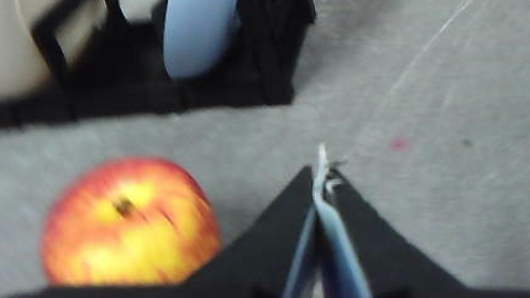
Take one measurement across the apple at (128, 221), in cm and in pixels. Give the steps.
Physical size ≈ 6.9 cm
Edges: (46, 223), (216, 220)
Size in pixels = √((216 − 46)² + (223 − 220)²) = 170 px
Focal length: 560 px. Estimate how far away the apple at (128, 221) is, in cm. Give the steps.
Distance = focal length × physical size / size in pixels = 560 × 6.9 / 170 = 22.7 cm
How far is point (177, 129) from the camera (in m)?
0.376
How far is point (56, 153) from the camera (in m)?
0.384
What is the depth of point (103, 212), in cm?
23.2
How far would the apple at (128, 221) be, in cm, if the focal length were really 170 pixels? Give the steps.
Distance = focal length × physical size / size in pixels = 170 × 6.9 / 170 = 6.9 cm
